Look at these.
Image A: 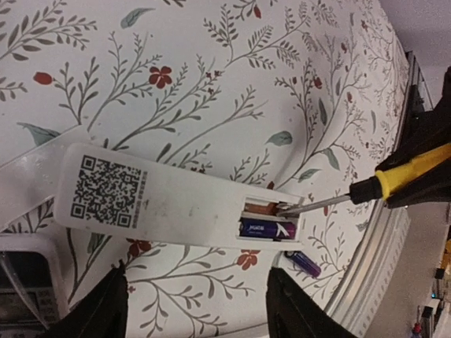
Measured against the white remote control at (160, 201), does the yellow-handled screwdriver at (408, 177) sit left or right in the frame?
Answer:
Right
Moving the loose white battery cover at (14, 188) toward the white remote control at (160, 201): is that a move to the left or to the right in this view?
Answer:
Right
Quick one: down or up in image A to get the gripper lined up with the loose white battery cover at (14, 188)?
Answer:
Up
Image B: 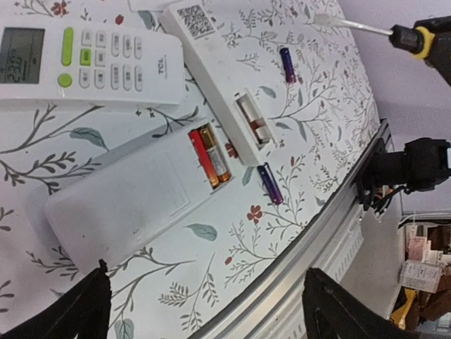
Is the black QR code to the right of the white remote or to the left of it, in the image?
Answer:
Right
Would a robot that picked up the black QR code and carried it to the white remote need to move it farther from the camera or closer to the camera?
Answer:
Closer
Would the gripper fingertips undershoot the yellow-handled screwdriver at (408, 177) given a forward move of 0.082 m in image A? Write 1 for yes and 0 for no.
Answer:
0
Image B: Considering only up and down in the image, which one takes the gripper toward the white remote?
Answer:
Up
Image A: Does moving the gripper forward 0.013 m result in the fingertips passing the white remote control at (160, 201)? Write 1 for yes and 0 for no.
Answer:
0
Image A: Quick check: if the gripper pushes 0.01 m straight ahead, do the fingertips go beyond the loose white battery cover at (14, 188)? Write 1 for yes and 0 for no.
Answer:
0
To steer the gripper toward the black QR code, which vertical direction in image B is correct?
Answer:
Up
